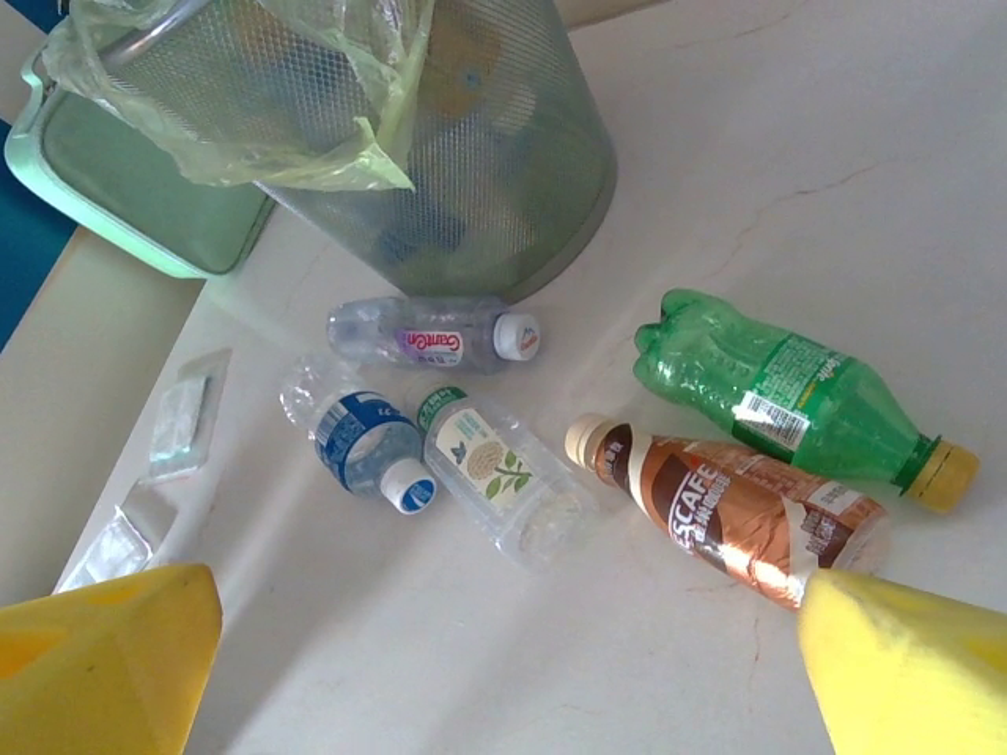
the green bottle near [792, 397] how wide About 0.06 m across.
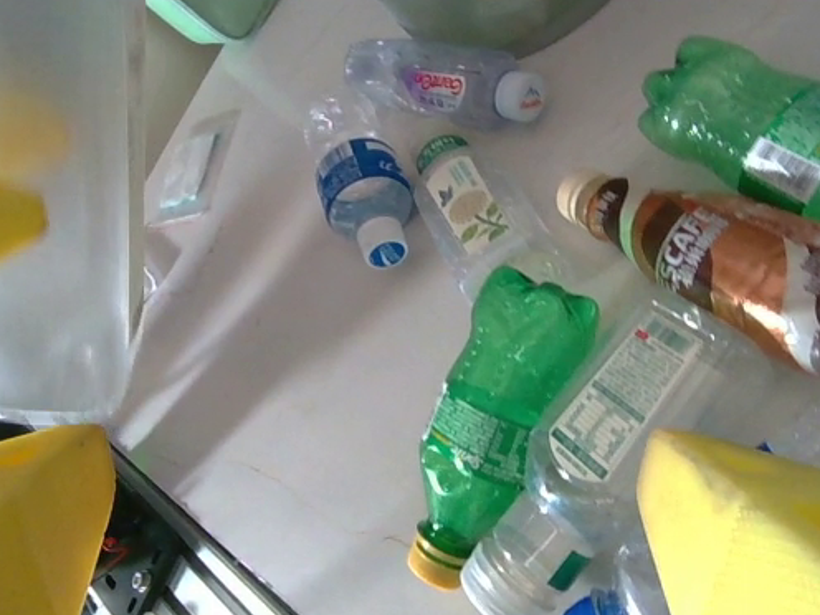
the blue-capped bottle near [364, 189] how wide About 0.06 m across.
